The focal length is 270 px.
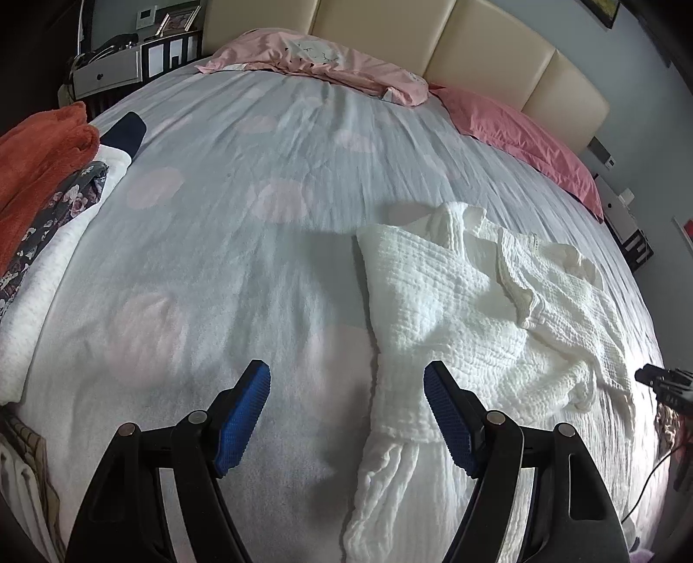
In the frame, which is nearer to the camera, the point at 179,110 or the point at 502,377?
the point at 502,377

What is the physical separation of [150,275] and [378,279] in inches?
7.27

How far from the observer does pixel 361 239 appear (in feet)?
0.753

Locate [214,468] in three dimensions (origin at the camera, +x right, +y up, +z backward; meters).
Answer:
(-0.037, -0.049, -0.055)

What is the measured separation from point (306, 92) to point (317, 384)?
58.0 cm

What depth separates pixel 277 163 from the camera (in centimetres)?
28.2

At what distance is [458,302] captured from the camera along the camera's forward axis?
21.5 centimetres

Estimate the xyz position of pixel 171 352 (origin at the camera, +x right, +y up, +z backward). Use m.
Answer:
(-0.118, -0.040, -0.148)

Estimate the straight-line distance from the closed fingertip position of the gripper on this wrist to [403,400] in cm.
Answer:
5.2

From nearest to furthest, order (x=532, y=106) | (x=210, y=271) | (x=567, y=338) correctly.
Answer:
(x=210, y=271) < (x=567, y=338) < (x=532, y=106)

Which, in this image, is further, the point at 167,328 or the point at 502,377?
the point at 502,377

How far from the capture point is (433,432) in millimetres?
141

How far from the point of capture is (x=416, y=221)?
27.1cm

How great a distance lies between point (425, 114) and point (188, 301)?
2.246 ft

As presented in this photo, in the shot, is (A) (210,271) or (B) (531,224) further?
(B) (531,224)

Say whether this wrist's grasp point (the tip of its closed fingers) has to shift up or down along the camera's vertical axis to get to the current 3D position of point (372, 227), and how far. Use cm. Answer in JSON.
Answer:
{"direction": "up", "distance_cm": 9.2}

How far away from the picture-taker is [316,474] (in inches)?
5.21

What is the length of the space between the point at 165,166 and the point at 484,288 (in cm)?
38.4

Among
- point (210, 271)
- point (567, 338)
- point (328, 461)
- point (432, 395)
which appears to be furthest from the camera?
point (567, 338)

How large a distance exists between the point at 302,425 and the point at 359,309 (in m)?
0.096

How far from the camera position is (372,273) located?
0.680 ft

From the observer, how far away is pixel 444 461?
0.474 feet

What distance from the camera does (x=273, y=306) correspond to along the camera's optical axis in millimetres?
187

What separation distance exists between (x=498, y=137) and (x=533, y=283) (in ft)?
1.972

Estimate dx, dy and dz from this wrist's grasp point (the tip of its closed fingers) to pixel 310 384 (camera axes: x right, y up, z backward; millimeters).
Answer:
(-23, -24, -33)

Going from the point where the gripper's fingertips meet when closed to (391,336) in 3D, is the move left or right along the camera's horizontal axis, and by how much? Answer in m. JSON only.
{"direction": "right", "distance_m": 0.031}

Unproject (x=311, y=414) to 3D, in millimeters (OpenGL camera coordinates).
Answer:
(-22, -76, -153)
